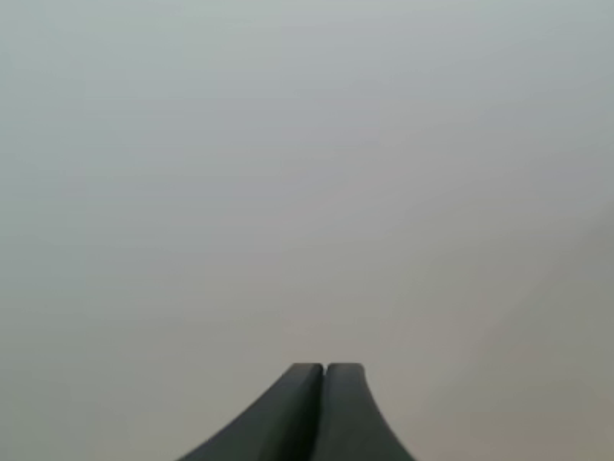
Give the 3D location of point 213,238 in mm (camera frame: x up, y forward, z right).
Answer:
(-7, 590, -88)

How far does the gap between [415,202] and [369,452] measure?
50.3cm

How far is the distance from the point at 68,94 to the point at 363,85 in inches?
10.35

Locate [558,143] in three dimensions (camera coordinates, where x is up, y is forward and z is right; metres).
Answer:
(0.084, 0.547, 0.240)

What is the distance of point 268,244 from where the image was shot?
0.589 metres

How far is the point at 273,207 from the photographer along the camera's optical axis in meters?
0.580

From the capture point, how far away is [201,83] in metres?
0.552

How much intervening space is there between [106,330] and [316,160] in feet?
0.882

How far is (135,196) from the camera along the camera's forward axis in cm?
58.2

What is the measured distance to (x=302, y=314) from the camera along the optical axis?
604 millimetres

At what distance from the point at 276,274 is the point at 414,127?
195mm

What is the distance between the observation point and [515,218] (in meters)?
0.566

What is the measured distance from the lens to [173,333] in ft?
2.024

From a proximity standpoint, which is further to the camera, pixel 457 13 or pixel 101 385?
pixel 101 385

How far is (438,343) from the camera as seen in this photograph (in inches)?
23.68

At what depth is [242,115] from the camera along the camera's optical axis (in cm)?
55.9

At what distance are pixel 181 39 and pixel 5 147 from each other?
0.189m

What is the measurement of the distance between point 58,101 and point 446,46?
351mm

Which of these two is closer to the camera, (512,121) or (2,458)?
(512,121)

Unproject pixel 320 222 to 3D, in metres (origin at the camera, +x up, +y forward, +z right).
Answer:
(0.007, 0.581, 0.014)
